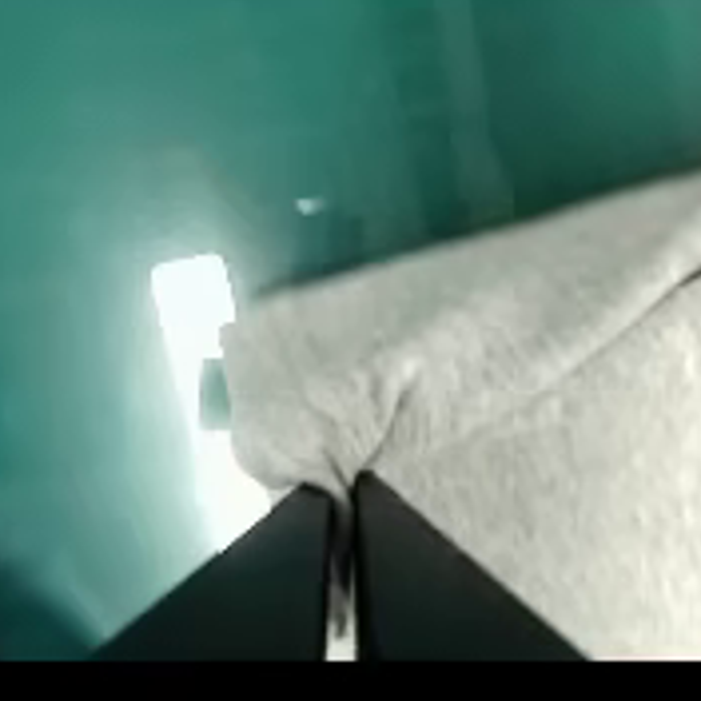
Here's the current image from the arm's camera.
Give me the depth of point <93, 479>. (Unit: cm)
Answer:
Point <93, 479> sits about 29.4 cm away.
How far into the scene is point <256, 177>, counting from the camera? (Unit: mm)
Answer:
It's about 287 mm away.
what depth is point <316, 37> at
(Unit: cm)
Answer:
28.5 cm.
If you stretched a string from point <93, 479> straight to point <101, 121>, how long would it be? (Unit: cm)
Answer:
Straight line: 10.9 cm.
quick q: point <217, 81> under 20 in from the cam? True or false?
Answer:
True.
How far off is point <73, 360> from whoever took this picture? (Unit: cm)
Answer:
Close to 29.1 cm.
